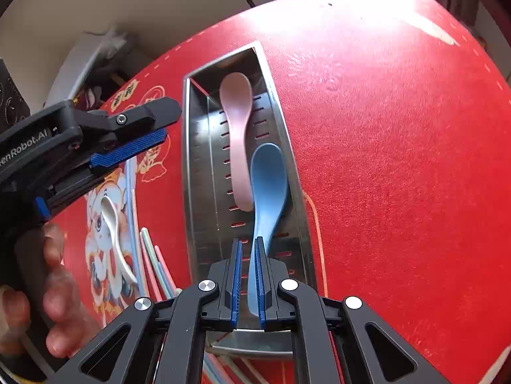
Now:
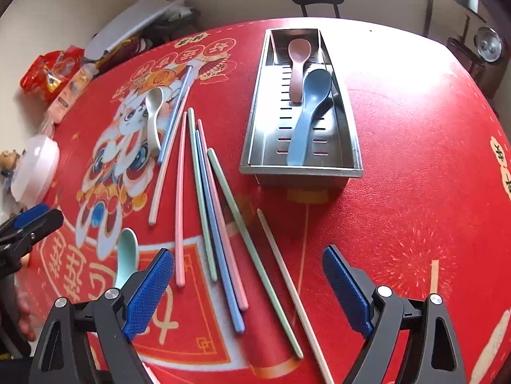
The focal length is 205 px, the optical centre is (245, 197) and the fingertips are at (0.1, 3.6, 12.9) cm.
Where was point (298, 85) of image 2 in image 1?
[244, 186]
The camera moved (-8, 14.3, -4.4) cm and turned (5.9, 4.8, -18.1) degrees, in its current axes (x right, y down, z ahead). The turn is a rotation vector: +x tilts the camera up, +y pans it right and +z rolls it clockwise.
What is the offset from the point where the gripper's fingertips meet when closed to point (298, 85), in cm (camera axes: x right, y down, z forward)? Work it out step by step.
Same point in image 1: (244, 186)
Lens distortion: too large to triangulate
Depth ≈ 21.9 cm
Right of the camera ≈ 6.5 cm
Down from the camera ≈ -13.8 cm
From the fingertips = (right, down, depth) - fingertips = (6.5, -13.8, 21.9) - (0.1, 3.6, 12.9) = (6.4, -17.4, 9.0) cm
Between the fingers? no
